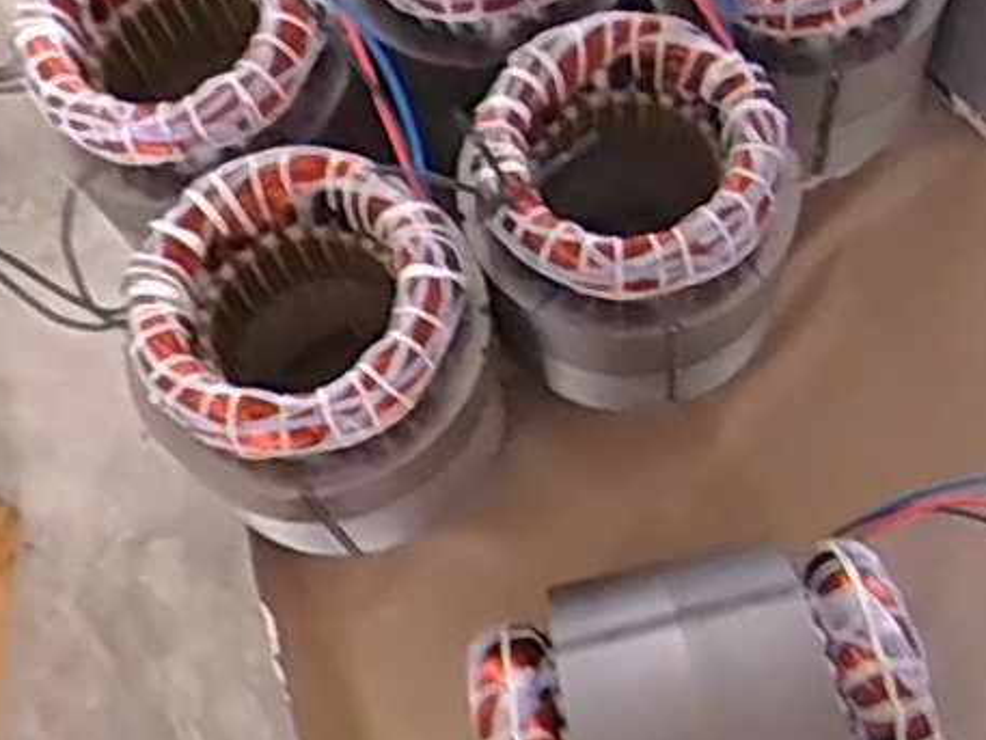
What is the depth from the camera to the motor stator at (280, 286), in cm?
57.6
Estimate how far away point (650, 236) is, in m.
0.52
